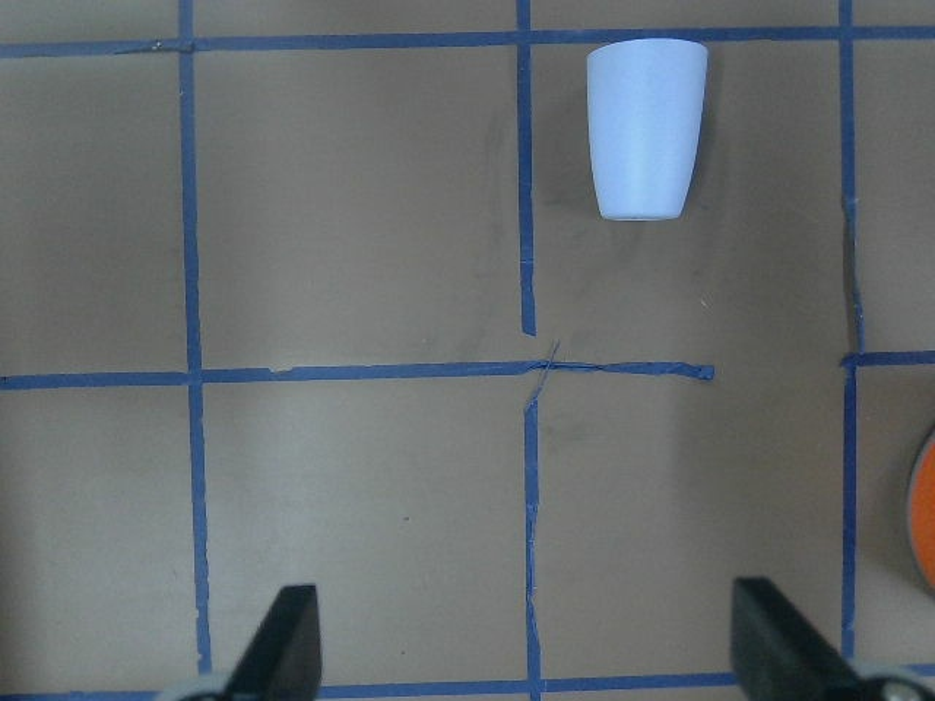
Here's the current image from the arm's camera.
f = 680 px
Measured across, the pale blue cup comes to 2.8 inches.
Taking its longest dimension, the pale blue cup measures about 4.4 inches.
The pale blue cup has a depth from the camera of 16.9 inches.
